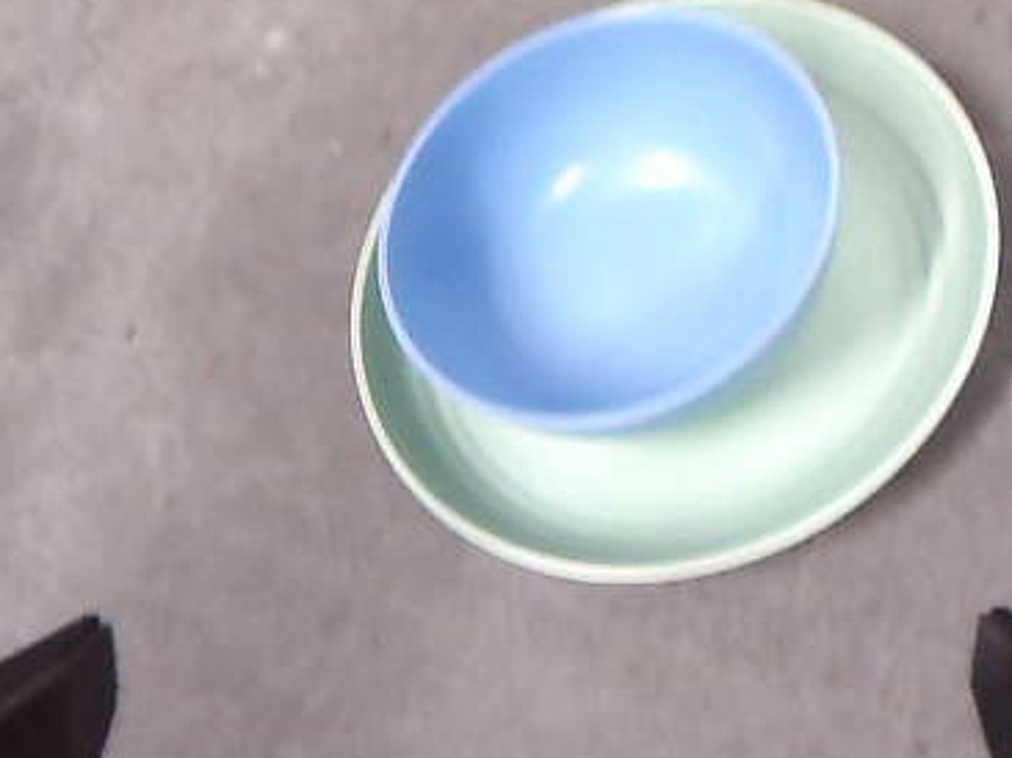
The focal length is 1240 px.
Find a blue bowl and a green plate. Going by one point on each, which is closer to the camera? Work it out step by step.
Blue bowl: at (612, 211), depth ≈ 41.7 cm
Green plate: at (717, 488), depth ≈ 36.4 cm
Compare the depths: 36.4 < 41.7
Answer: green plate
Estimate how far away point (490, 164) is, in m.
0.404
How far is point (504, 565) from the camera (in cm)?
37.9
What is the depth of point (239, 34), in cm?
51.3
